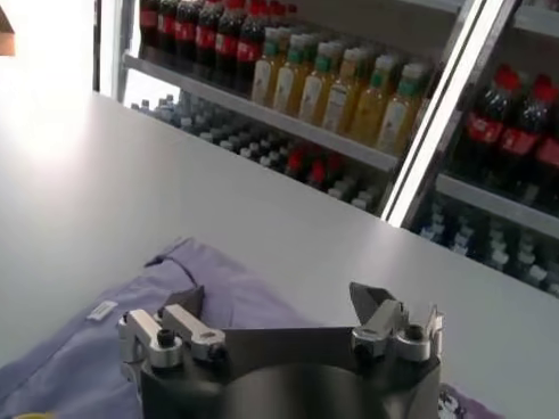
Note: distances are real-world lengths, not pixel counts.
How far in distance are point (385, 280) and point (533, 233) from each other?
36.17 inches

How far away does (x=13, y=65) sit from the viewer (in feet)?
1.899

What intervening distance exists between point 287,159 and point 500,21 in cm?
62.4

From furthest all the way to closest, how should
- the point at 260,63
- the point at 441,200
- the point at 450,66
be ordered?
the point at 441,200
the point at 260,63
the point at 450,66

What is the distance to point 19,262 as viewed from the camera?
0.241 metres

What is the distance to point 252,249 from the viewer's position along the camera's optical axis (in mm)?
318

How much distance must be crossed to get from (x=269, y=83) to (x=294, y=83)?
2.86 inches

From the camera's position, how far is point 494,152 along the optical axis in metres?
0.838

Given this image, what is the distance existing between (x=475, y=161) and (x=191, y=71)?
80.0 cm

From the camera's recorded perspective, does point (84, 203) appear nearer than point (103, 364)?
No

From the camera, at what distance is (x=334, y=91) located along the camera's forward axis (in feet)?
3.087

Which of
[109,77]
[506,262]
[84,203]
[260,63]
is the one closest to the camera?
[84,203]

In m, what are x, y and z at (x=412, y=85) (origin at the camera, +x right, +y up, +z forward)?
(0.300, 0.279, 0.863)

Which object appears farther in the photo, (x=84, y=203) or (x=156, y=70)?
(x=156, y=70)

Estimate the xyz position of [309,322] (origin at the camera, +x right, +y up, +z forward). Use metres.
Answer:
(0.020, -0.078, 0.260)

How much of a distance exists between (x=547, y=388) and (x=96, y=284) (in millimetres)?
314

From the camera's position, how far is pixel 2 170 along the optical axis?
0.328 m

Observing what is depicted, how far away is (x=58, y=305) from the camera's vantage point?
0.720 ft

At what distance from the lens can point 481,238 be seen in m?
0.993

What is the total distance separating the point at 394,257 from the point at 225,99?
81.9 cm

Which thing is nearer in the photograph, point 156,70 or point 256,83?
point 256,83

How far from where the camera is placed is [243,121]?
1.339 m

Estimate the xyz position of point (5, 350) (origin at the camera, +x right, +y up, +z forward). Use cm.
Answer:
(-14.1, -7.2, 18.7)
